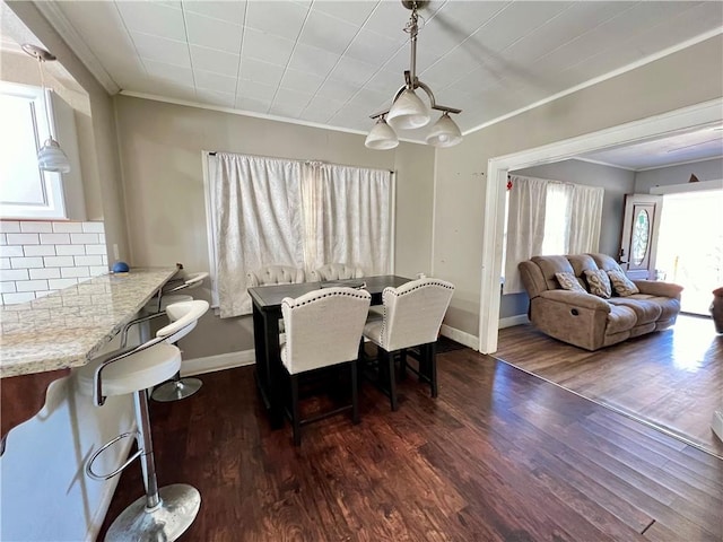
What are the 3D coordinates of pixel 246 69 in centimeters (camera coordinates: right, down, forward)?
(-83, -146, 214)

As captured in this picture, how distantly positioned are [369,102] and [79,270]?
2.61m

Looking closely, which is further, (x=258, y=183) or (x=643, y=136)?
(x=258, y=183)

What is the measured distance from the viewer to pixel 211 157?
2793 millimetres

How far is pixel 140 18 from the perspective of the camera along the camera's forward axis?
1.63 metres

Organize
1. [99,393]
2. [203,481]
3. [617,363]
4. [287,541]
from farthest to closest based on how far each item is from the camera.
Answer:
[617,363] > [203,481] > [287,541] > [99,393]

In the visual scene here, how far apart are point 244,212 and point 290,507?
2446 mm

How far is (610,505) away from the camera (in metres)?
1.48

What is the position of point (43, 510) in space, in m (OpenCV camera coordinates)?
(-1.06, 0.80, 0.99)

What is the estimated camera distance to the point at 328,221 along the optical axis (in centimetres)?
334

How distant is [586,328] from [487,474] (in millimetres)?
2544

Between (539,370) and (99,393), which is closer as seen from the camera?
(99,393)

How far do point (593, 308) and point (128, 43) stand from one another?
4.66m

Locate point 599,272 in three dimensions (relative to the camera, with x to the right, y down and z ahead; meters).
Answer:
(3.40, 0.02, 4.23)

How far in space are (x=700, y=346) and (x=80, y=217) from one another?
6262 mm

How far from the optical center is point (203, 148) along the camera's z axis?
109 inches

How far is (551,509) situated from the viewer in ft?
4.77

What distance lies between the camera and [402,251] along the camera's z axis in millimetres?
3891

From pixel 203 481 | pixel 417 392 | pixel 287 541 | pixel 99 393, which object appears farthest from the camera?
pixel 417 392

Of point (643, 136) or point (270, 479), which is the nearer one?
point (270, 479)

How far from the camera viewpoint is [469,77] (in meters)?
2.22

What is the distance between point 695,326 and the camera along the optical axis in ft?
14.2

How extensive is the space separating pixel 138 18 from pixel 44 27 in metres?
0.46
